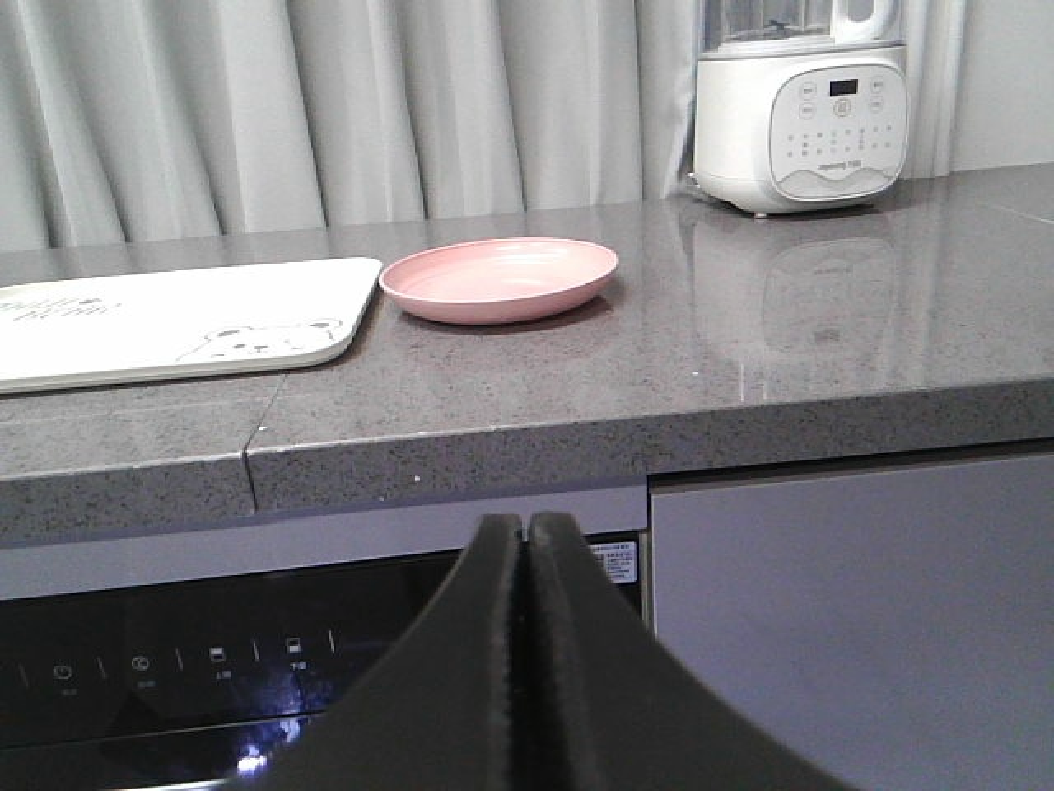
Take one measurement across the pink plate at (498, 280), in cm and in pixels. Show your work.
True size ≈ 19.0 cm
Edge pixels: (383, 287), (611, 275)
Apparent size = √((611 - 383)² + (287 - 275)²) = 228 px
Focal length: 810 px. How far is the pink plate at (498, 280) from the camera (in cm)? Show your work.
Distance from the camera = focal length · true size / apparent size = 810 · 19.0 / 228 = 67.5 cm
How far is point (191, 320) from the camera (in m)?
0.675
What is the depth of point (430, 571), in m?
0.510
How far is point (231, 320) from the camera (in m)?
0.668
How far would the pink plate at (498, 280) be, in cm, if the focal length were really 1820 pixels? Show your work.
Distance from the camera = focal length · true size / apparent size = 1820 · 19.0 / 228 = 151.7 cm
